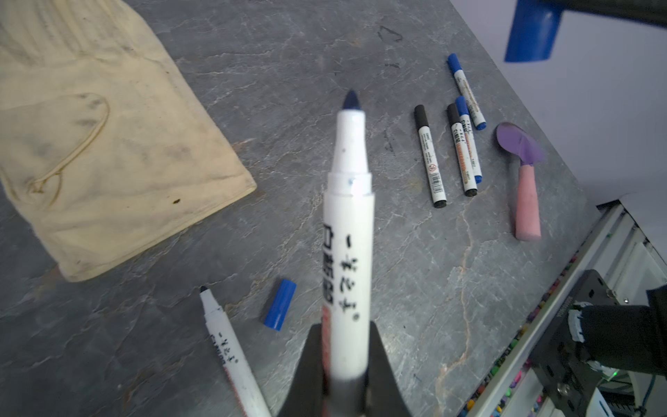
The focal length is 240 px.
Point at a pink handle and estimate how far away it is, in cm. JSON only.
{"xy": [526, 196], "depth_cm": 31.2}
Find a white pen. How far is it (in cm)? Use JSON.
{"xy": [348, 194], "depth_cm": 5.4}
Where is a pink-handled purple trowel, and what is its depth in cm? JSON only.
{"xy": [515, 141], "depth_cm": 35.6}
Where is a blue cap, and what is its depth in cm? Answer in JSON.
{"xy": [276, 315], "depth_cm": 17.7}
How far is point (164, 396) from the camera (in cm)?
15.0
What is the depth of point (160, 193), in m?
0.183
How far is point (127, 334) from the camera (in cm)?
15.4
